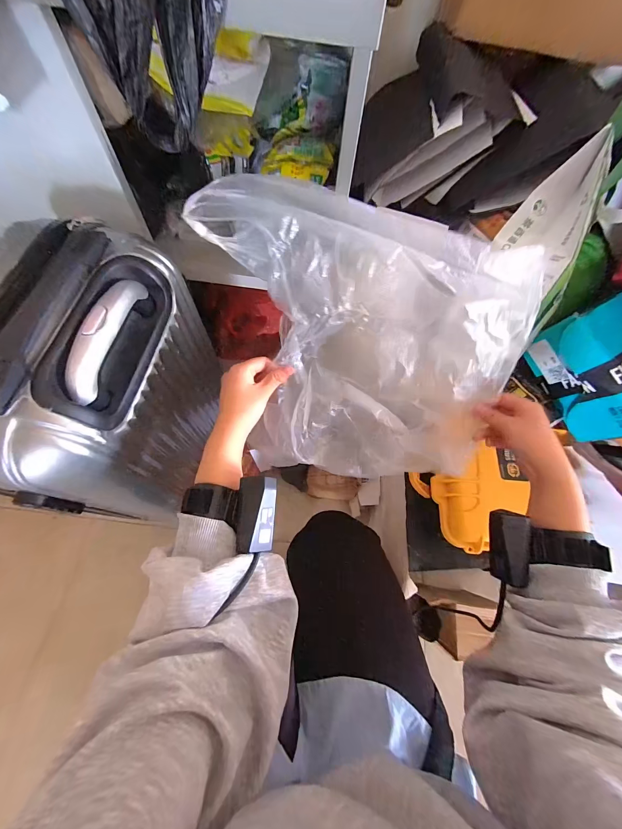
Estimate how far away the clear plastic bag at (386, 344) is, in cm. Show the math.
Endpoints: (222, 249), (543, 249)
Actual size ≈ 38.2 cm
Size in pixels = 543 - 222 = 321 px
Focal length ≈ 300 px
Distance from the camera = focal length · actual size / size in pixels = 300 · 38.2 / 321 = 35.7 cm
